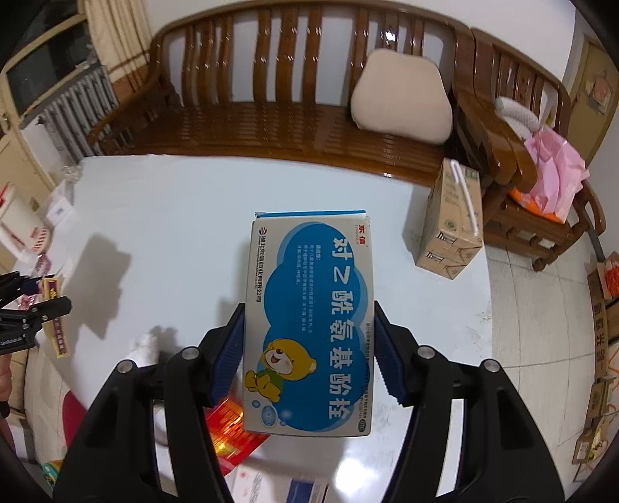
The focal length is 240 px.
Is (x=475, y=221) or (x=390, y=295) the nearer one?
(x=475, y=221)

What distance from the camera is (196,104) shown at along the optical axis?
1.08 m

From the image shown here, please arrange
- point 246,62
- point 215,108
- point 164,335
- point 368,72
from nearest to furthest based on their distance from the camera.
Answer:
point 164,335, point 368,72, point 246,62, point 215,108

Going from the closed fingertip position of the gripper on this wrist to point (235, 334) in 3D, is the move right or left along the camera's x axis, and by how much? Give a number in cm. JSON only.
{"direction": "left", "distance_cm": 3.2}

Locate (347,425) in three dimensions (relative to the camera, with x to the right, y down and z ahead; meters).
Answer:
(0.016, 0.078, 0.083)

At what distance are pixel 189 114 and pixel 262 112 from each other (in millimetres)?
452

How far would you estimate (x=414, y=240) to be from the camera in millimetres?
287

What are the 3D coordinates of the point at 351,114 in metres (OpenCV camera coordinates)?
(0.162, -0.524, 0.818)

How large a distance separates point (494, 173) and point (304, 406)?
2.211ft

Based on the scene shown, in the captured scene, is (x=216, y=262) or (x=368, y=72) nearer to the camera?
(x=216, y=262)

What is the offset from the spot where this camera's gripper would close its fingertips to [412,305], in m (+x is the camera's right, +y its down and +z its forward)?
(0.112, 0.027, 0.112)

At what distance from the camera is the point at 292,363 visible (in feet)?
0.31

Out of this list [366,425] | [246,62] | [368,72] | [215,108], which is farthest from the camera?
[215,108]

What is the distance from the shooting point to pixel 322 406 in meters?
0.09

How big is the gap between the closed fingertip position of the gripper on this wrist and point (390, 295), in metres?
0.15

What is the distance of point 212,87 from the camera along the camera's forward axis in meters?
1.00

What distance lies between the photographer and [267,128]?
0.85 meters

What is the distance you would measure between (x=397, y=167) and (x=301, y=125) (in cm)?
42.1

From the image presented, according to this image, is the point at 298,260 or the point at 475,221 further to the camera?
the point at 475,221

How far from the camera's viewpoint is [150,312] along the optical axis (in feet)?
0.78

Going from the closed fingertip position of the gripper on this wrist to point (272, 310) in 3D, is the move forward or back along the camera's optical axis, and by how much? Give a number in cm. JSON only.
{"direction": "back", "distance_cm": 2.6}

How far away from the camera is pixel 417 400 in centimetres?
6.0

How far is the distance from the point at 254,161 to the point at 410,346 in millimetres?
379

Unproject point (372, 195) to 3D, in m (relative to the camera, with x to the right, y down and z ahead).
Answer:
(0.090, -0.077, 0.332)

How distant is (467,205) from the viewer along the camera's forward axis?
0.700ft

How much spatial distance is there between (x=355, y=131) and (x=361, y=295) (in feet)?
2.89

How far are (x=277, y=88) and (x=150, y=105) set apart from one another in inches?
30.60
